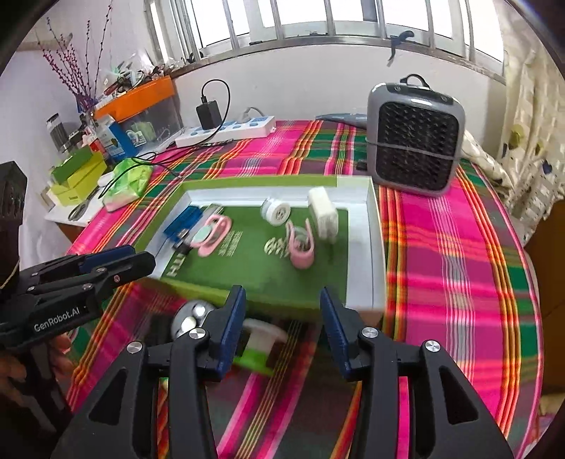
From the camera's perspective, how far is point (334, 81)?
1.514 feet

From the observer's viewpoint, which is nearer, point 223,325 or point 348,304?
point 223,325

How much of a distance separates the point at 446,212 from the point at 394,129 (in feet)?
0.395

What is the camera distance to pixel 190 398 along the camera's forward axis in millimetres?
45

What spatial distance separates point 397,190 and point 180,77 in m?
0.734

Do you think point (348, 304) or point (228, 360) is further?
point (348, 304)

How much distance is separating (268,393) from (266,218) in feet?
0.530

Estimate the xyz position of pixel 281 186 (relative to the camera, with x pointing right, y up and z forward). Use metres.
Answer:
(0.000, 0.057, 0.244)

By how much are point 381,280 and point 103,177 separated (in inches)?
26.91

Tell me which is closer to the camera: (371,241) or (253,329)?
(253,329)

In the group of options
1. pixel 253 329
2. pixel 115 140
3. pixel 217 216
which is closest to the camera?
pixel 253 329

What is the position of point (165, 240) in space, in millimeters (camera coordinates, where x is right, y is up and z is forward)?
(-144, -4, 245)

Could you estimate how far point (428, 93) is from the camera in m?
0.148

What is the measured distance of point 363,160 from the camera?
29.1 cm

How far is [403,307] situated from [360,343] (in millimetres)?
104

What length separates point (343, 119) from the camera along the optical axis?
407mm

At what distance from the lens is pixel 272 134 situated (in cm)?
42.4

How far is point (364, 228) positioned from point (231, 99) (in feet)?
1.979

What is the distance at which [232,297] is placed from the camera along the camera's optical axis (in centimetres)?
10.5

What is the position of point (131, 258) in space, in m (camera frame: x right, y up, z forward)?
(-0.111, -0.016, 0.133)

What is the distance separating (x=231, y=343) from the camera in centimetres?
8.0

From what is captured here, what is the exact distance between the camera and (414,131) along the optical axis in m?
0.177

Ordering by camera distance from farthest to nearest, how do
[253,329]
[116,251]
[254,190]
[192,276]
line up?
[254,190] → [192,276] → [116,251] → [253,329]
